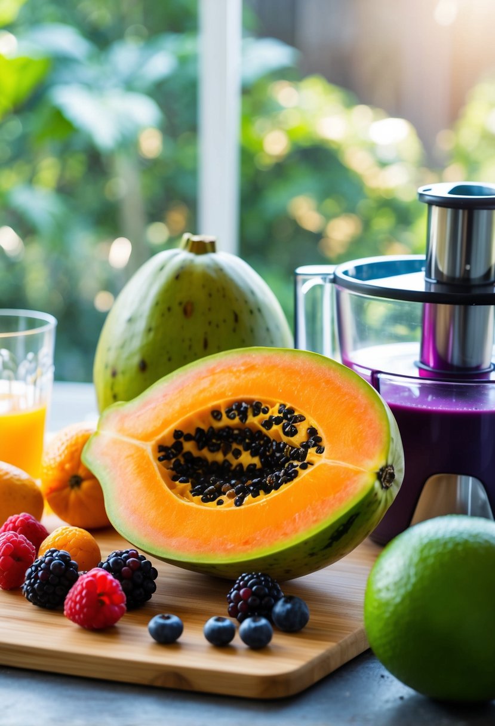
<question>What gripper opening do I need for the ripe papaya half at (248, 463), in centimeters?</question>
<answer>10.5 centimeters</answer>
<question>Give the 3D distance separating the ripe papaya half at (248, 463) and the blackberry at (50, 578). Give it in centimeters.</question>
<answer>11.7 centimeters</answer>
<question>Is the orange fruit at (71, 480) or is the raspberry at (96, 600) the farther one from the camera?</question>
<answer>the orange fruit</answer>
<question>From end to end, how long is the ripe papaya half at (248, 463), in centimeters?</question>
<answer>14.8 centimeters</answer>
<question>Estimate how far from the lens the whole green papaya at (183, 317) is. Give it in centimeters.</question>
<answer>78.2 centimeters</answer>
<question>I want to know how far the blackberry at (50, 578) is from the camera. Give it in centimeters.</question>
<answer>65.0 centimeters</answer>
